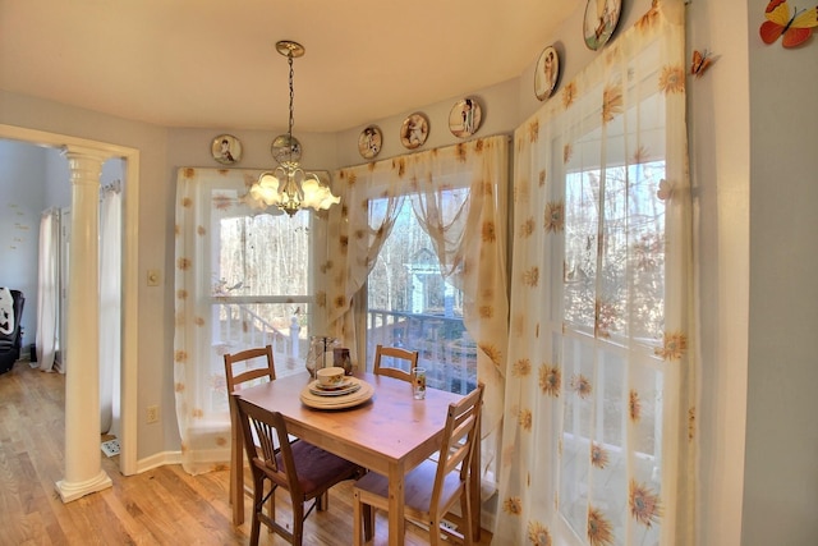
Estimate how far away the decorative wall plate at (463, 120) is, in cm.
208.4
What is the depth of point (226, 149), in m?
2.643
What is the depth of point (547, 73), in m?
1.604
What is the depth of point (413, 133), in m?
2.326
